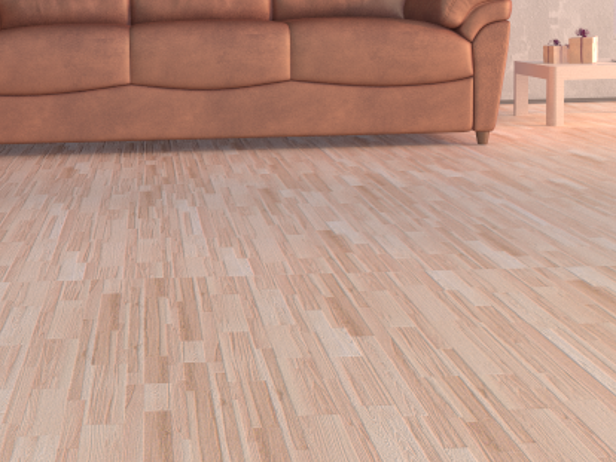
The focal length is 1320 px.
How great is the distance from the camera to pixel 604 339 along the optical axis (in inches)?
82.0

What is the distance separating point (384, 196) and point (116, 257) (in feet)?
3.35

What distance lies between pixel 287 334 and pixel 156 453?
58 centimetres

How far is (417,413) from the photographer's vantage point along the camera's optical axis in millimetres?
1714

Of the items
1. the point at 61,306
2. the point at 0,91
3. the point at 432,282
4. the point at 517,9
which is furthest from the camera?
the point at 517,9

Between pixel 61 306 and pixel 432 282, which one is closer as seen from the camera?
pixel 61 306

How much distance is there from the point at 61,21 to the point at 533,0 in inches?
97.4

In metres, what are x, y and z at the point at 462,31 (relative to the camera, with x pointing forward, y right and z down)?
(4.67, 0.53, -0.70)

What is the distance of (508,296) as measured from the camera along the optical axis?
2.37m

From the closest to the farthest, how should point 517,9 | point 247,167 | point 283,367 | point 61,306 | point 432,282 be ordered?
point 283,367 < point 61,306 < point 432,282 < point 247,167 < point 517,9

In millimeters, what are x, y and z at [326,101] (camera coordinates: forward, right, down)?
(4637, 64, -454)

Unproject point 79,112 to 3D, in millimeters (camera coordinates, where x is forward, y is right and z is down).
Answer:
(4537, -795, -414)

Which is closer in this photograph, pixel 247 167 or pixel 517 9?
pixel 247 167

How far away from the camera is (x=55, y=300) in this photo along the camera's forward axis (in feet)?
7.69

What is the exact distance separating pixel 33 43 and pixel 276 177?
1.11 metres

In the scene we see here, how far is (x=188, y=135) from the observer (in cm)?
460

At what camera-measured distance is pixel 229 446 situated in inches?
62.3

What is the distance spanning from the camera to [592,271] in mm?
2587

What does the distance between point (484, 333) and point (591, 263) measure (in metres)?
0.61

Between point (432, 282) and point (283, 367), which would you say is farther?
point (432, 282)

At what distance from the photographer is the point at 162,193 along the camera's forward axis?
3.64 meters

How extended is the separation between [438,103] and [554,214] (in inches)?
59.2

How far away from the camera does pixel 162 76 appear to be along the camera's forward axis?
14.9 feet
